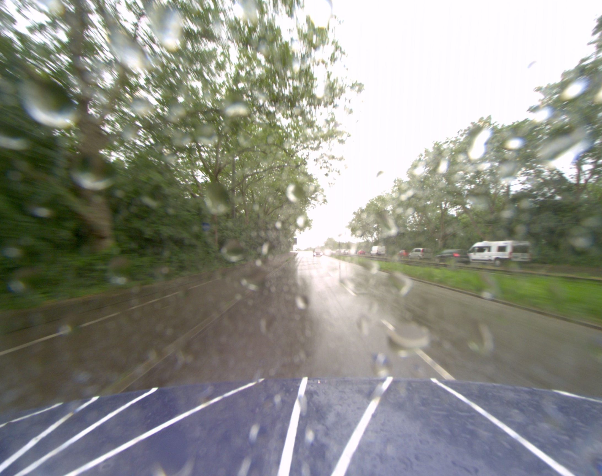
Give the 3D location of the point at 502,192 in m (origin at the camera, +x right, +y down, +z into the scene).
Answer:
(29.93, -6.65, 37.01)

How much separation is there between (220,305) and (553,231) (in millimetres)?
32600

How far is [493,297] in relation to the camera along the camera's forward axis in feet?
23.1

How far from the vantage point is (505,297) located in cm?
670

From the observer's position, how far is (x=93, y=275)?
8175 mm

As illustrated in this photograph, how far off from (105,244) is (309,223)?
69.8 meters

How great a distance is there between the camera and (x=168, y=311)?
21.2 feet

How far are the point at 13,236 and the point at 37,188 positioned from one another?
4.37 feet

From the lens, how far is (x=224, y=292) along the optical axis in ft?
30.9

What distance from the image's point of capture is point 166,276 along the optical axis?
10.9 metres

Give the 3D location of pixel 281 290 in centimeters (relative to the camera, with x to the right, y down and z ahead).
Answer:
(-77, 217, 1025)

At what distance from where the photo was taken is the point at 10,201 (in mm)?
6356

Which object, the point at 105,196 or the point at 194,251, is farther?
the point at 194,251

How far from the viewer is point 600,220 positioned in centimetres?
1973

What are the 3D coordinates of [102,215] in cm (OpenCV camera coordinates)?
(-657, -72, 849)

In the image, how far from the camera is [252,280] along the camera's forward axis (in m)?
12.8

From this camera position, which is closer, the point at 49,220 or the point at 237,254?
the point at 49,220

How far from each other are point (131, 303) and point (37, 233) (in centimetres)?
293

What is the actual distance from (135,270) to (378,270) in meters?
14.2

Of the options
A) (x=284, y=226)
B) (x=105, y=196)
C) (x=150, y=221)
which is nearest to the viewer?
(x=105, y=196)

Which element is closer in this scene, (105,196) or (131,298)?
(131,298)

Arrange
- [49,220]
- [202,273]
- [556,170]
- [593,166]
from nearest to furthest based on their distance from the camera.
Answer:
1. [49,220]
2. [202,273]
3. [593,166]
4. [556,170]

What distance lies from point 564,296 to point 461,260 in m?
20.6
